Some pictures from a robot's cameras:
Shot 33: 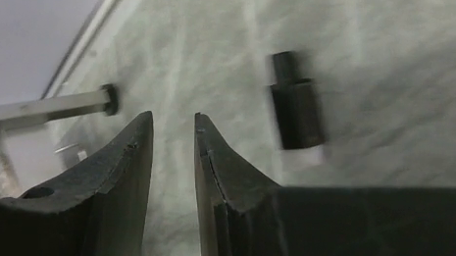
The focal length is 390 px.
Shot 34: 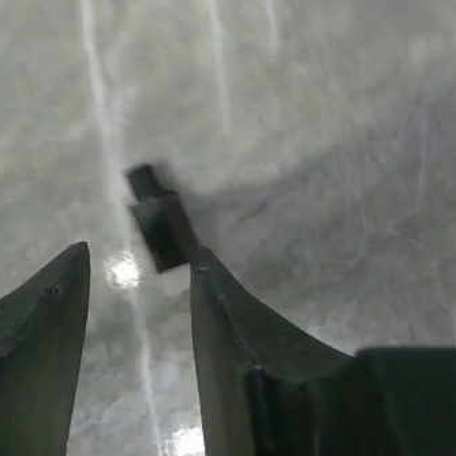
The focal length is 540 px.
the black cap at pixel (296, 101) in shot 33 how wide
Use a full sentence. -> The breadth of the black cap at pixel (296, 101) in shot 33 is about 0.016 metres.
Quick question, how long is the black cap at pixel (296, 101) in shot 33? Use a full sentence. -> The physical length of the black cap at pixel (296, 101) in shot 33 comes to roughly 0.035 metres.
